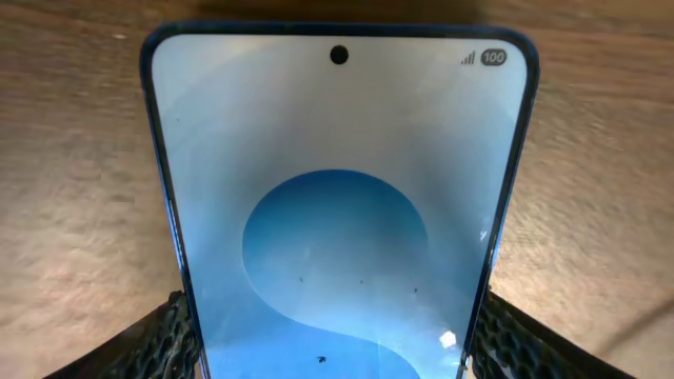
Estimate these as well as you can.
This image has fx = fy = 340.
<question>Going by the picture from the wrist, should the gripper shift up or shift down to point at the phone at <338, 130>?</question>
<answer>up</answer>
